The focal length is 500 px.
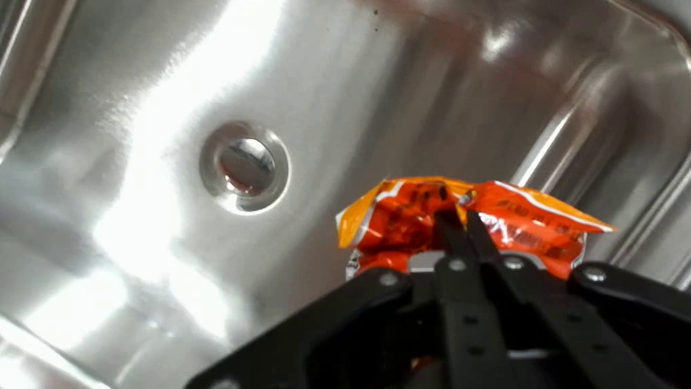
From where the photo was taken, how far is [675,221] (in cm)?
21.6

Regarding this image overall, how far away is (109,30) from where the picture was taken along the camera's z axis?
1.184 ft

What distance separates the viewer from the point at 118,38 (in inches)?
14.21

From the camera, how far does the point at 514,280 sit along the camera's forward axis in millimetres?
119

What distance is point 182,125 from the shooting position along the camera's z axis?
36.3 cm

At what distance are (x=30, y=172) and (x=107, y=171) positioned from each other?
0.06 meters

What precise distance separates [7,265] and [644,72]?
42.2 cm

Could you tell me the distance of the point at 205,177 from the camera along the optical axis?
0.37m

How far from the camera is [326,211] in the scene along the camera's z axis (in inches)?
13.80

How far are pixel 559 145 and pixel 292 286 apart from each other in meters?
0.21

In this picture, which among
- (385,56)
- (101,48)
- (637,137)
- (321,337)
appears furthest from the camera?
(101,48)

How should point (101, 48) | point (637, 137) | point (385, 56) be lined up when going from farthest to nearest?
1. point (101, 48)
2. point (385, 56)
3. point (637, 137)

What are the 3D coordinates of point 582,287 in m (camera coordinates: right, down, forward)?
(0.056, 0.022, 0.115)

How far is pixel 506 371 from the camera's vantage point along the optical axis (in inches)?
3.20

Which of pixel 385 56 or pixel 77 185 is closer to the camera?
pixel 385 56

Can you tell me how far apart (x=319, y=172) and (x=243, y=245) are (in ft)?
0.26

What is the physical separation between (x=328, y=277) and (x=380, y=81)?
14.2cm

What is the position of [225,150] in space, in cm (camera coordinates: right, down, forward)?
(-8.5, -3.1, 36.0)

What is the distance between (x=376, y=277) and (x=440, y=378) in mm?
35

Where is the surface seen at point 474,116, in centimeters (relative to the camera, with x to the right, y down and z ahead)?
(8.5, -5.1, 32.1)

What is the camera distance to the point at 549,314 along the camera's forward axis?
98 mm

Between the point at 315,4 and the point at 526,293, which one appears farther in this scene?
the point at 315,4
